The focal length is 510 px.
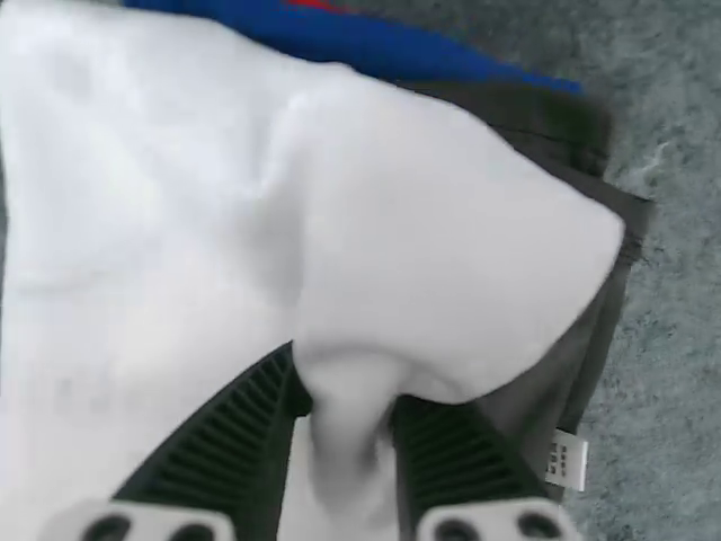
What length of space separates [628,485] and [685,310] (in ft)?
0.281

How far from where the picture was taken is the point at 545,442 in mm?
153

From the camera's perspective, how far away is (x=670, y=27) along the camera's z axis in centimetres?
19.9

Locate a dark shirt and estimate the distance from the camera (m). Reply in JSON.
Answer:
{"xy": [563, 118], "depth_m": 0.139}

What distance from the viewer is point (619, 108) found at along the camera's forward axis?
0.203 metres

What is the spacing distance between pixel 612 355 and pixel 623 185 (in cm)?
7.3

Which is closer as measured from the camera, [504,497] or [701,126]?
[504,497]

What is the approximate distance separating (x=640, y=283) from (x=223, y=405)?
0.614 feet

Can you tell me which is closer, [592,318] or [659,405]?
[592,318]

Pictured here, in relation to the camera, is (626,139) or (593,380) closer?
(593,380)

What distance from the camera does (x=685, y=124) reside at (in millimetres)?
207

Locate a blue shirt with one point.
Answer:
(373, 40)

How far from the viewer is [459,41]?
191mm

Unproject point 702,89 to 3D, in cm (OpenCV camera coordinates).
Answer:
(13.4, -7.3, 20.5)

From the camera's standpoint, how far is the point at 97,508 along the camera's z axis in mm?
72

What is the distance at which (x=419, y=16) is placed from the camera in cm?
18.7

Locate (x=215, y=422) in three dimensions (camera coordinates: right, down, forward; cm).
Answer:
(-2.9, 2.8, 9.6)

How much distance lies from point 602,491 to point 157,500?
22.1cm

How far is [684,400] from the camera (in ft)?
0.761
